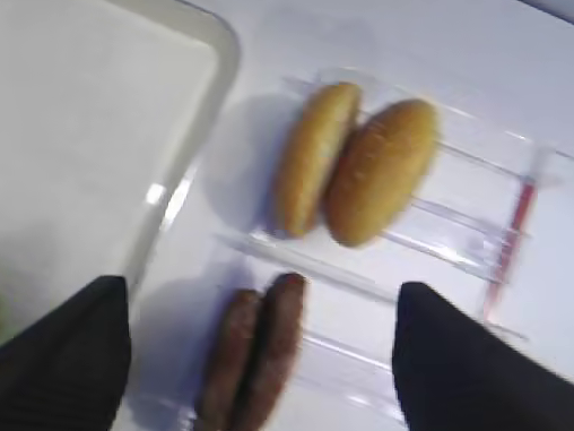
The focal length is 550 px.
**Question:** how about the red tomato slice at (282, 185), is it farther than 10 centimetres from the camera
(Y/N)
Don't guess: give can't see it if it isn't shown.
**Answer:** can't see it

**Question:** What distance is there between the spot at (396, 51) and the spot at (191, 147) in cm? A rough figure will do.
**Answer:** 16

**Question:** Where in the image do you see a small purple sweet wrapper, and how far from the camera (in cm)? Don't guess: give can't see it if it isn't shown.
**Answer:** can't see it

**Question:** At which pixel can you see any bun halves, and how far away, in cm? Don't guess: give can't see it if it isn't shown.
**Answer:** (356, 172), 30 centimetres

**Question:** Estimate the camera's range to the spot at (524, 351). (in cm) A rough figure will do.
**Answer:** 39

